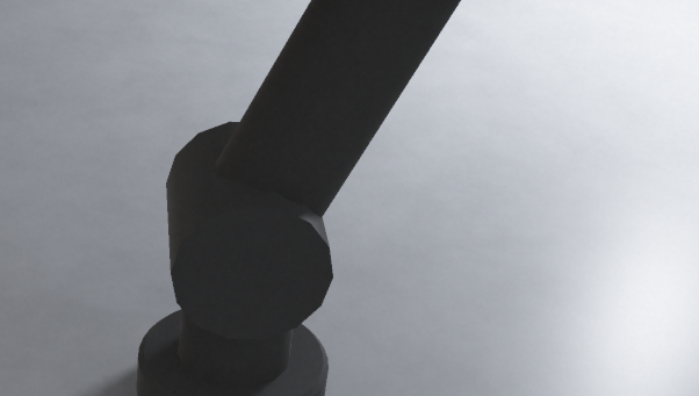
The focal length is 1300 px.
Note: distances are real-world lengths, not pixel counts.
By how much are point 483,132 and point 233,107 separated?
24.8 centimetres

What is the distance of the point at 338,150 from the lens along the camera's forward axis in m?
0.768

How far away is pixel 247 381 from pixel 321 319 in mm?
147

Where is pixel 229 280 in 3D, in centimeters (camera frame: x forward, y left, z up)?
(78.3, 7.3, -5.0)

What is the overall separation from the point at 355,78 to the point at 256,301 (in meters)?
0.154

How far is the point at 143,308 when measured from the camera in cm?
97.0

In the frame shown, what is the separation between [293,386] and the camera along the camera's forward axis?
0.857 metres

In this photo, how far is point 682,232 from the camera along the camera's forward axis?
116.4 cm

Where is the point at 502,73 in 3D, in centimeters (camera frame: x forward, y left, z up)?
(141.7, -16.7, 13.6)

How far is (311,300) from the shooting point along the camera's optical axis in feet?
2.624

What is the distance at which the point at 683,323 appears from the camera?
1039 millimetres

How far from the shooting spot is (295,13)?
149.4cm

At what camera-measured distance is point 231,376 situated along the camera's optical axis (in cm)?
84.2

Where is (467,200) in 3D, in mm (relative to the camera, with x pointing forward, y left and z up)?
(1168, -106, -2)

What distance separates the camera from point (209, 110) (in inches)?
49.54

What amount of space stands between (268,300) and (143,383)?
0.121 m

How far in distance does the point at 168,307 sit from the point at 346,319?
0.442 feet
